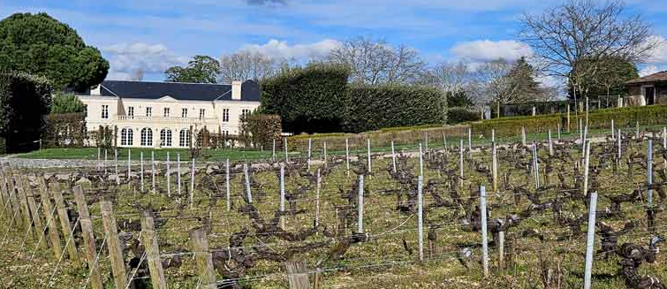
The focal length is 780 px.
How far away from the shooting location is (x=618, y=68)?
49.1m

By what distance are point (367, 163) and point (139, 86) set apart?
43.6 metres

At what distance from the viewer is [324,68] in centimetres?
4268

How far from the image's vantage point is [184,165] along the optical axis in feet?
87.6

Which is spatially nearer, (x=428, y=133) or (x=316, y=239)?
(x=316, y=239)

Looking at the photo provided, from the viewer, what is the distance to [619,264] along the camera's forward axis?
7.97m

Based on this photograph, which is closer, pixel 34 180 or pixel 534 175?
pixel 534 175

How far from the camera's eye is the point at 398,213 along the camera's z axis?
12804 millimetres

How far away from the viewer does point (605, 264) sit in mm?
8414

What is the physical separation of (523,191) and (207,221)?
483 centimetres

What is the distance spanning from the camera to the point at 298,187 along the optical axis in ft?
57.5

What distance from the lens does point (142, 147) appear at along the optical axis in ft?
159

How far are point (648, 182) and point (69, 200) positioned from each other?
11.2m

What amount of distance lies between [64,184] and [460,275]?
14.8 metres

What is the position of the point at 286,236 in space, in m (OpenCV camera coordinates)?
(-0.59, 1.16, 9.78)

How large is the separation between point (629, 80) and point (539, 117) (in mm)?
18404

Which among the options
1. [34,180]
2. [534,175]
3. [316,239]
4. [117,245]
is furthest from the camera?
[34,180]

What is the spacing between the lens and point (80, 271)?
29.6 feet

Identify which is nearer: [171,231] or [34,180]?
[171,231]

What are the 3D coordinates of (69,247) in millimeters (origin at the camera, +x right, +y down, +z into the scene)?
(-3206, 1255, 9363)

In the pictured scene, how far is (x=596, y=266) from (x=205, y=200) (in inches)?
373

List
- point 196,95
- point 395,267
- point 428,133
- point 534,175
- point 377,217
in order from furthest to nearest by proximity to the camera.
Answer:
point 196,95 > point 428,133 > point 534,175 > point 377,217 > point 395,267

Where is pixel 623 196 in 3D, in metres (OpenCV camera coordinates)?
(4.30, 0.77, 11.63)
